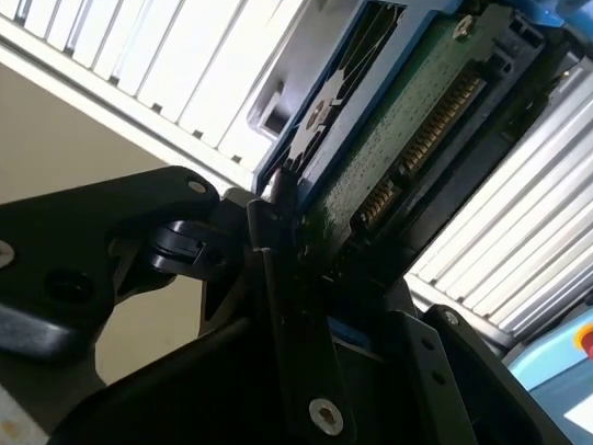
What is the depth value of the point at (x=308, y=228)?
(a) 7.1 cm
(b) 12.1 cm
b

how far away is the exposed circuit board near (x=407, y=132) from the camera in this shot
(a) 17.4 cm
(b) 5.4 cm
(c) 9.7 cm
c

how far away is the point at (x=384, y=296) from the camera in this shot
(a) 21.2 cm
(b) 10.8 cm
b

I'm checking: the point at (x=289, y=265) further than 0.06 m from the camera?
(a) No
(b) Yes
b

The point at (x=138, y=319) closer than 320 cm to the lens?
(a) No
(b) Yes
b

